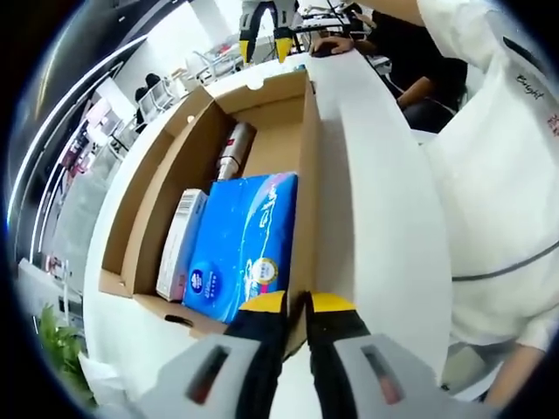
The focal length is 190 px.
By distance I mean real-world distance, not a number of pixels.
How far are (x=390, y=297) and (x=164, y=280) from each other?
0.714ft

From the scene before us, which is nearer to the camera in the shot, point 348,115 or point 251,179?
point 251,179

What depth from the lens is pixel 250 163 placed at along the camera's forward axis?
0.261 m

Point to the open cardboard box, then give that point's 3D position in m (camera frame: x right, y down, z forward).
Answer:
(167,175), at (-0.140, -0.042, 0.168)

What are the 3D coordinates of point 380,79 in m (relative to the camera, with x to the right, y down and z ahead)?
(0.196, -0.298, 0.299)

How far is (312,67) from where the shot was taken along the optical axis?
1.306 feet

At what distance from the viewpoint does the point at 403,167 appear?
0.643 ft

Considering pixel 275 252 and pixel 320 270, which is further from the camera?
pixel 320 270

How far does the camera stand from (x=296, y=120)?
26.6 cm

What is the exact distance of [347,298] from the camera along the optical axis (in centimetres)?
15.5

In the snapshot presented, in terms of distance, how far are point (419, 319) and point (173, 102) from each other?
13.757ft

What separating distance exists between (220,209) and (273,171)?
0.338 ft

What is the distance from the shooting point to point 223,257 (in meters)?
0.139

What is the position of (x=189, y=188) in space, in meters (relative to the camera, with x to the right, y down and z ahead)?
(-0.125, -0.029, 0.197)

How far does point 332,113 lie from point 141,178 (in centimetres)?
35.8

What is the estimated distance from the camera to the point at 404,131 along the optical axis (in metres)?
0.220

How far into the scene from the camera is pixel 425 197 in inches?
6.76

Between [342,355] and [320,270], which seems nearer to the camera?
[342,355]
